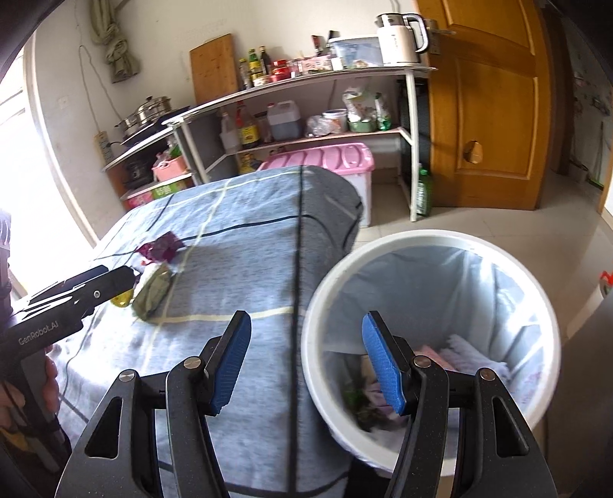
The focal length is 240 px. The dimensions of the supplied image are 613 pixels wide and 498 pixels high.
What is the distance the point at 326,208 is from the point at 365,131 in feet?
2.989

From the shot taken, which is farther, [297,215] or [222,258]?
[297,215]

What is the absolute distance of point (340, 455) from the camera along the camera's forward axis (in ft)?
0.405

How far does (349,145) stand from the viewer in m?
1.109

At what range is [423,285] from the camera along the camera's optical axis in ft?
0.850

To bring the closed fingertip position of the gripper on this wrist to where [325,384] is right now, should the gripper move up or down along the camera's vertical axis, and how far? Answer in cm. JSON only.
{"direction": "down", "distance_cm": 5.3}

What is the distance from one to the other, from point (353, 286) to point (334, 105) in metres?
1.253

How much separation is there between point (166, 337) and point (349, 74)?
39.92 inches

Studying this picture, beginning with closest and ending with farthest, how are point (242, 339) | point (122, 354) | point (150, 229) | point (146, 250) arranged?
point (242, 339) < point (122, 354) < point (146, 250) < point (150, 229)

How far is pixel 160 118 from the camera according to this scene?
87.1 cm

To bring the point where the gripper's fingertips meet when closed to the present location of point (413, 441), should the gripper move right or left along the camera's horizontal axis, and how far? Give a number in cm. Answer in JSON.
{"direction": "right", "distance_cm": 2.6}

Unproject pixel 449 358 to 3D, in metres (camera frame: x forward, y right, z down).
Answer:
(0.226, 0.174, 0.121)

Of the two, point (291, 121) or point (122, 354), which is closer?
point (122, 354)

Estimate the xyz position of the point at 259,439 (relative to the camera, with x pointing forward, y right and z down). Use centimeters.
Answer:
(12.5, -3.2, 12.6)

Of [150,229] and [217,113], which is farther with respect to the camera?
[217,113]

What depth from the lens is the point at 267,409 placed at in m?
0.142

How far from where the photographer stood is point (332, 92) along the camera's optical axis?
1077 mm

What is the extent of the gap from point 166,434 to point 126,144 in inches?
56.91

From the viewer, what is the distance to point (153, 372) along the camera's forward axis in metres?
0.176

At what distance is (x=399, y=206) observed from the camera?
3.839 ft

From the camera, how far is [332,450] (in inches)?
4.91

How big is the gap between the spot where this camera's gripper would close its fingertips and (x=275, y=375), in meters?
0.066

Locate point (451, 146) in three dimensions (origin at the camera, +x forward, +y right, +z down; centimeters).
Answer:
(87.7, 69.7, -53.0)

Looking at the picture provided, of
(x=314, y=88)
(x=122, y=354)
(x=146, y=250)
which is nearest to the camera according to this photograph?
(x=122, y=354)

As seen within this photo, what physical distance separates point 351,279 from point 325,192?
24.7cm

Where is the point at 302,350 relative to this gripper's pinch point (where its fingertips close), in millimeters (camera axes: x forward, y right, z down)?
(46, -3, 37)

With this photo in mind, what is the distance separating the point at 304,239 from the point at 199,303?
14.4 cm
